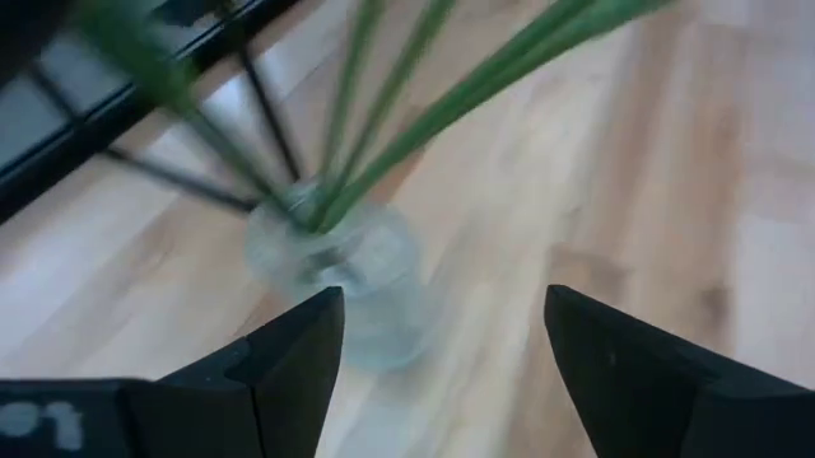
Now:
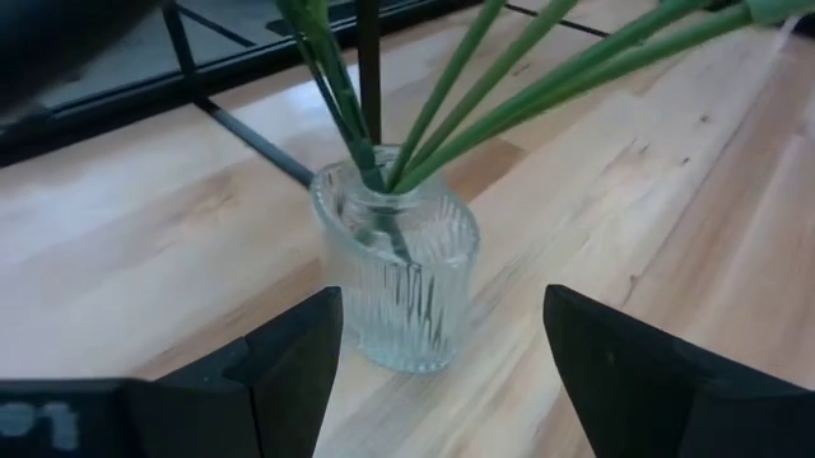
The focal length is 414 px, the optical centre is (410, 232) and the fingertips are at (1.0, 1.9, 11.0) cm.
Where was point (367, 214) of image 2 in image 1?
[303, 263]
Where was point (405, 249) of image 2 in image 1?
[355, 272]
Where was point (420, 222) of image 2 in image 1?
[360, 244]
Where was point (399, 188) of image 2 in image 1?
[323, 226]
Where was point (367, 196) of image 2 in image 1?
[297, 247]
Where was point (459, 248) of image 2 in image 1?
[403, 262]
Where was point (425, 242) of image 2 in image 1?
[371, 260]
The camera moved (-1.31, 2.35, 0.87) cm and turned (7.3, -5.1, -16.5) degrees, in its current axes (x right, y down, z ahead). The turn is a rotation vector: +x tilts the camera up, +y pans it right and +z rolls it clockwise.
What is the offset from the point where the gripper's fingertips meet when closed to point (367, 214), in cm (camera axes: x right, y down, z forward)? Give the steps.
Match in image 1: (303, 263)
Lens distortion: small
Without the rotation = (303, 263) rotated by (-7.3, 5.1, 16.5) degrees = (328, 288)
Disparity in y = 288 − 214 = 74 px
Pixels from centre = 288 − 232 = 56 px
Depth = (focal length × move down − pixels from centre × move ahead) ÷ disparity = (414 × 2.35 − 56 × 0.87) ÷ 74 = (972.9 − 48.72) ÷ 74 = 924.18 ÷ 74 = 12.5 cm
Right of the camera = (x − centre x) × depth ÷ focal length = (367 − 410) × 12.5 ÷ 414 = -1.3 cm
Down from the camera = (y − centre y) × depth ÷ focal length = (214 − 232) × 12.5 ÷ 414 = -0.5 cm
Offset = (right, down, depth) − fingertips = (-1.3, -0.5, 12.5) − (1.0, 1.9, 11.0) = (-2.3, -2.4, 1.5) cm
Is that point where the fingertips would close? no
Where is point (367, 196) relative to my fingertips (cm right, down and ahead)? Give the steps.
Match in image 1: (297, 247)
Lens distortion: small
Without the rotation = (297, 247) rotated by (-7.3, 5.1, 16.5) degrees = (327, 271)
Disparity in y = 271 − 196 = 75 px
Pixels from centre = 271 − 232 = 39 px
Depth = (focal length × move down − pixels from centre × move ahead) ÷ disparity = (414 × 2.35 − 39 × 0.87) ÷ 75 = (972.9 − 33.93) ÷ 75 = 938.97 ÷ 75 = 12.5 cm
Right of the camera = (x − centre x) × depth ÷ focal length = (367 − 410) × 12.5 ÷ 414 = -1.3 cm
Down from the camera = (y − centre y) × depth ÷ focal length = (196 − 232) × 12.5 ÷ 414 = -1.1 cm
Offset = (right, down, depth) − fingertips = (-1.3, -1.1, 12.5) − (1.0, 1.9, 11.0) = (-2.3, -3.0, 1.5) cm
Is that point where the fingertips would close? no
